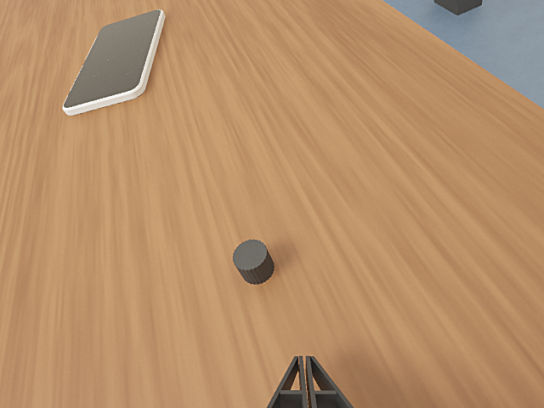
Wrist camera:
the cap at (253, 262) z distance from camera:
18.6 cm
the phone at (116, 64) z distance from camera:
37.5 cm
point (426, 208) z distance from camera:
19.6 cm
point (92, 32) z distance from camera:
46.6 cm
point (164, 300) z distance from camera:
20.2 cm
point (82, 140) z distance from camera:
32.0 cm
